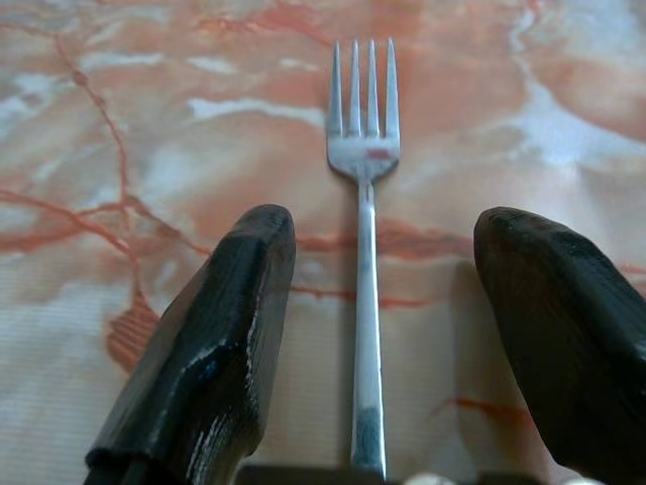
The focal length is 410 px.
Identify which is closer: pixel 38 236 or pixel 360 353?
pixel 360 353

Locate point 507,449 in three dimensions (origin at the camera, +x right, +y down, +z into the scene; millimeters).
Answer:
(38, 43, 81)

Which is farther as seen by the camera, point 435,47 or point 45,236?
point 435,47

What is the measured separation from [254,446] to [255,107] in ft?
0.388

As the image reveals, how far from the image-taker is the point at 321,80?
0.529ft

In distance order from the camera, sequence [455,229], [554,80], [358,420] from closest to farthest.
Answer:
[358,420] → [455,229] → [554,80]

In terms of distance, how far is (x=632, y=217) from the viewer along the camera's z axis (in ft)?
0.366

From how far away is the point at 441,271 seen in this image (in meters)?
0.107

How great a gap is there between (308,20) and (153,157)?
0.095 meters

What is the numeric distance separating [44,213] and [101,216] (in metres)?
0.021

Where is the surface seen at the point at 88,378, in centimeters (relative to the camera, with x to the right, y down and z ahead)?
(-5.6, 3.4, 9.7)

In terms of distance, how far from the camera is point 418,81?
0.149 metres

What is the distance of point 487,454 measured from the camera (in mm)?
83

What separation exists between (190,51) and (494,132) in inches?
5.11

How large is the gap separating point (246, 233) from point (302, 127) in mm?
81

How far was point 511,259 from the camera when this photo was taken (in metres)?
0.081

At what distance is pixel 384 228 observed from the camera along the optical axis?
116mm

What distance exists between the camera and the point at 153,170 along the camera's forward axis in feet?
0.446

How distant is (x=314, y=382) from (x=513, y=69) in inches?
5.35

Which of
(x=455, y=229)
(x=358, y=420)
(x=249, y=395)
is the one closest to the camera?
(x=249, y=395)

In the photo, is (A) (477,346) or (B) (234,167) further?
(B) (234,167)

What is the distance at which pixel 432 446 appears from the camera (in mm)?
84

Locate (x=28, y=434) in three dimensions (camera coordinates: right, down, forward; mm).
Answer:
(-65, 45, 90)
